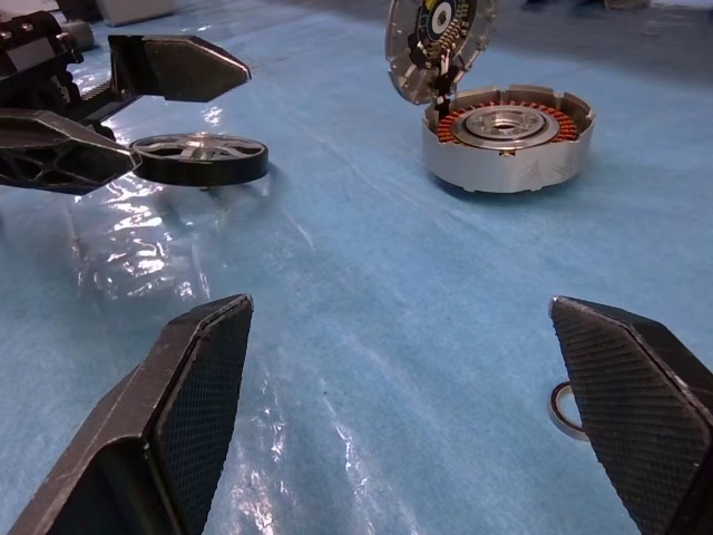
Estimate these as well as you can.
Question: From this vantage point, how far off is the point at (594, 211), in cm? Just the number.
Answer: 22.5

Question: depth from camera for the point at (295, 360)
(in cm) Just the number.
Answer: 17.9

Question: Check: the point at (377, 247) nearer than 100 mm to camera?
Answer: No.

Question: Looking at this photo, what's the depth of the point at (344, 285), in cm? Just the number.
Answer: 20.8

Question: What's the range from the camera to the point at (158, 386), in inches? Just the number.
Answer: 2.5

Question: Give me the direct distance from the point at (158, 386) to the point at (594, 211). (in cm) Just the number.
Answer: 22.7

